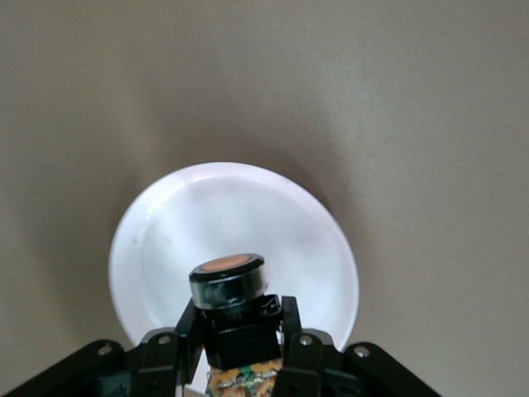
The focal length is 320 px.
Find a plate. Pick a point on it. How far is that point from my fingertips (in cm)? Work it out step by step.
Where the fingertips would meet: pixel (245, 316), depth ≈ 16.4 cm
Plate: pixel (208, 211), depth ≈ 23.9 cm
Ahead = object depth - fingertip depth = 23.9 - 16.4 = 7.5 cm
Right of the fingertips ≈ -3.2 cm
Down from the fingertips ≈ -5.1 cm
Straight-line distance = √(ahead² + right² + down²) = √(7.5² + (-3.2)² + (-5.1)²) = 9.6 cm
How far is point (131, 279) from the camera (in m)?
0.25
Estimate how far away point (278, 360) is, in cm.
13.8
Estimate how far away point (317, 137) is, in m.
0.22
